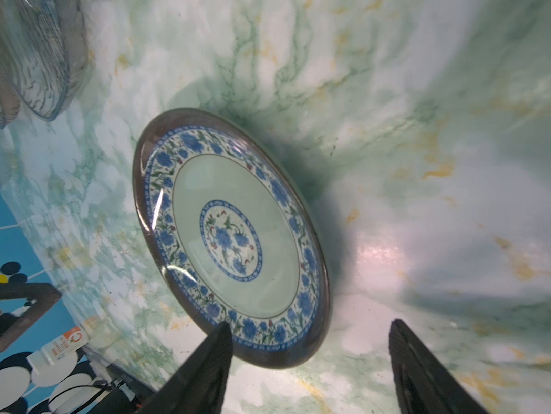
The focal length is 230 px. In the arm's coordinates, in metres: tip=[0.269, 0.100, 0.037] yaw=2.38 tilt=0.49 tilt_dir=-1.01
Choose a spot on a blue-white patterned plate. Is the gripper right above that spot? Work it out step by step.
Blue-white patterned plate: at (232, 236)
Where the gripper would land: (319, 308)
Error right in the picture ≈ -0.065 m
Error up in the picture ≈ 0.013 m
Picture right, in the arm's axes = (cos(yaw), sin(yaw)) = (cos(2.38), sin(2.38)) = (-0.724, 0.690)
Picture up, in the arm's axes = (-sin(yaw), cos(yaw)) = (-0.690, -0.724)
Move = error right × picture right + error up × picture up = -0.065 × (-0.724, 0.690) + 0.013 × (-0.690, -0.724) = (0.038, -0.054) m
Target = tip + move = (0.269, 0.100) + (0.038, -0.054) = (0.307, 0.046) m
Distance to move = √(0.038² + (-0.054)²) = 0.066 m
Lined up (within 0.02 m)? 0.066 ≥ 0.02, so no
